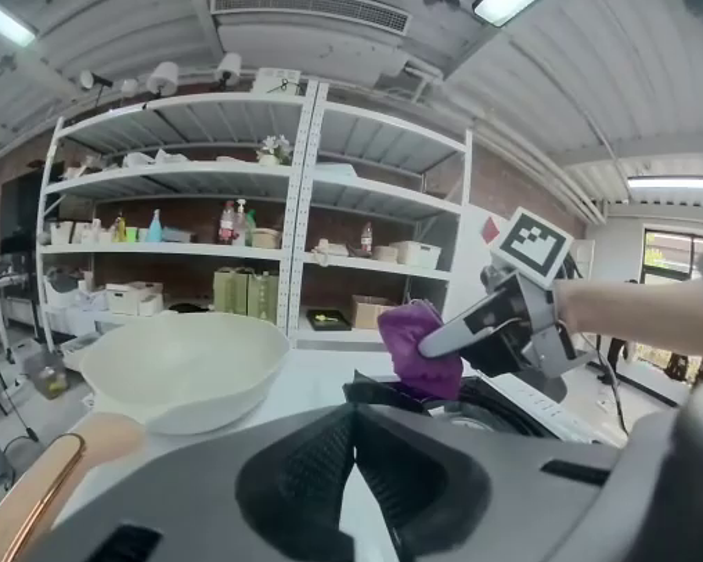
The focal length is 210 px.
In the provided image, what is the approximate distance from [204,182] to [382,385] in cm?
149.2

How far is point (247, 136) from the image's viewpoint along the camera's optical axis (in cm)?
131.6

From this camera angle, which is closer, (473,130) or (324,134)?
(324,134)

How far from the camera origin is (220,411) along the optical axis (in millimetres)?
171

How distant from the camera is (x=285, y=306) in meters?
1.05

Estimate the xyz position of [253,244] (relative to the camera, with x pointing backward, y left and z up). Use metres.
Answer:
(-1.028, 0.503, 0.198)

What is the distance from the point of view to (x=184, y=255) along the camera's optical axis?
56.34 inches

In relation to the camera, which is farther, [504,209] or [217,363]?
[504,209]

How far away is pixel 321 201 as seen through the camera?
5.074 feet

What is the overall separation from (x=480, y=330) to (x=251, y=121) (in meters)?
1.63

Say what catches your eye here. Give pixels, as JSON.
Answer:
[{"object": "pan handle", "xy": [33, 492]}]

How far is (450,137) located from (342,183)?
165.8 centimetres

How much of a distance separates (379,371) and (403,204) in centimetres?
116.2

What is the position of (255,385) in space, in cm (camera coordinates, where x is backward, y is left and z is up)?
(-19.1, 10.2, -10.9)

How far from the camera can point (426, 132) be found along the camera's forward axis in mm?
1114

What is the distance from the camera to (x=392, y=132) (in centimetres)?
118.6

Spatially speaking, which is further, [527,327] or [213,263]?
[213,263]

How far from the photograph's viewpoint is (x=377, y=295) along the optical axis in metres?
1.85
